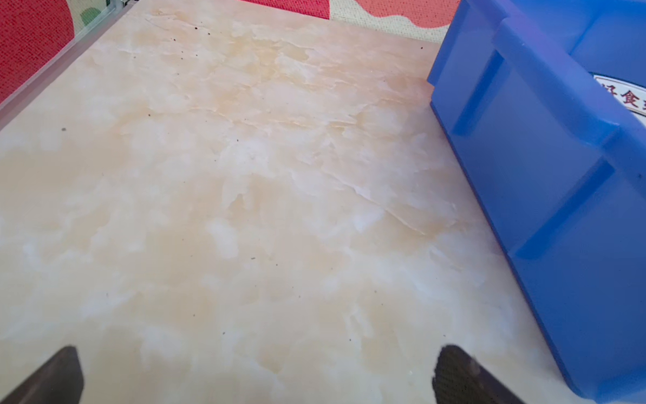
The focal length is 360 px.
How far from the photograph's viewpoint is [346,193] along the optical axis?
0.241 m

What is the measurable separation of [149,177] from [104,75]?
0.359 ft

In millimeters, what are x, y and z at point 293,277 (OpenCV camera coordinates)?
(-17, 36, 195)

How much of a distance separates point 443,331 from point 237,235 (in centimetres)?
11.2

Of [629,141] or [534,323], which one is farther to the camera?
[534,323]

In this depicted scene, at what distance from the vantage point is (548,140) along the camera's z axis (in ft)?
0.662

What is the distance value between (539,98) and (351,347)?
0.141 metres

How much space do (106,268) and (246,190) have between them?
0.088 metres

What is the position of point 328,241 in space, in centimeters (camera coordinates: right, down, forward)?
(0.1, 2.0, 21.5)

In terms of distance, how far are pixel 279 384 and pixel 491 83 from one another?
0.206 m

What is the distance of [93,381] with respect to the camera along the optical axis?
14.1 cm

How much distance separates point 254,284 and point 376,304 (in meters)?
0.063

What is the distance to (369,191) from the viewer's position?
0.247m

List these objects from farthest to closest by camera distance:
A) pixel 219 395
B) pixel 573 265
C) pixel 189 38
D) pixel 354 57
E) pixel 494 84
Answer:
pixel 354 57 → pixel 189 38 → pixel 494 84 → pixel 573 265 → pixel 219 395

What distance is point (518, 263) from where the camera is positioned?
22.7 centimetres

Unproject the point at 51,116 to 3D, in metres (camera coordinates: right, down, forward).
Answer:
(-0.183, -0.052, 0.213)

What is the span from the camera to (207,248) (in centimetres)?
19.1

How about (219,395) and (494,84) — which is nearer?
(219,395)

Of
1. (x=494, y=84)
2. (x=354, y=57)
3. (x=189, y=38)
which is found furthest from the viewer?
(x=354, y=57)

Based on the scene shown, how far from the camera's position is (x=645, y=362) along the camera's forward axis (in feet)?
0.543

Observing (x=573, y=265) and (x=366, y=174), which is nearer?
(x=573, y=265)

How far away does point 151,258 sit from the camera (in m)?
0.178

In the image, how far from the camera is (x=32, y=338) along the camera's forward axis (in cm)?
14.2
